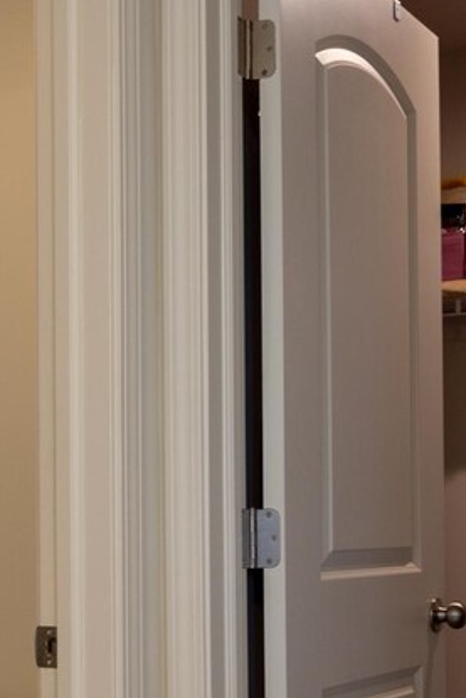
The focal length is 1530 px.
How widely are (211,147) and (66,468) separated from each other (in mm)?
509

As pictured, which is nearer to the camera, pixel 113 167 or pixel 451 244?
pixel 113 167

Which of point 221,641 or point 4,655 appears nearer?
point 221,641

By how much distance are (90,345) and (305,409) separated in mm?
412

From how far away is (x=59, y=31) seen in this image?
2.17 m

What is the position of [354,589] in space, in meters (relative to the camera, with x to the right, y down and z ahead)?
(0.20, 0.39, 2.50)

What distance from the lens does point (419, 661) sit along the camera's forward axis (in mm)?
2764

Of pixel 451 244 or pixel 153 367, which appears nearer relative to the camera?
pixel 153 367

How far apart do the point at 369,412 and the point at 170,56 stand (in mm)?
726

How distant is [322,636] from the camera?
7.79 feet

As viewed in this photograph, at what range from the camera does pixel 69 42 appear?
2158 millimetres

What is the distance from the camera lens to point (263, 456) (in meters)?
2.30

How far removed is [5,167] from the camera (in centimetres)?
320

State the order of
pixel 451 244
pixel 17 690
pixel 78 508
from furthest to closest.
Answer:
1. pixel 451 244
2. pixel 17 690
3. pixel 78 508

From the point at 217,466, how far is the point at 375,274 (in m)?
0.61

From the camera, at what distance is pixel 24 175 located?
319cm

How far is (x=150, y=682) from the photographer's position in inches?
83.2

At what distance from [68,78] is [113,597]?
28.6 inches

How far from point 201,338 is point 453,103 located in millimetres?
2561

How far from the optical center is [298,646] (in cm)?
229

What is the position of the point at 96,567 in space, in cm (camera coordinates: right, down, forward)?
(-19, 30, 208)

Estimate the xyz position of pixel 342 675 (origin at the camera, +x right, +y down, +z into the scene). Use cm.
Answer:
(18, 53, 245)

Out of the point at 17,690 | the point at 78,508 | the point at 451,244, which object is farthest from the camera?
the point at 451,244
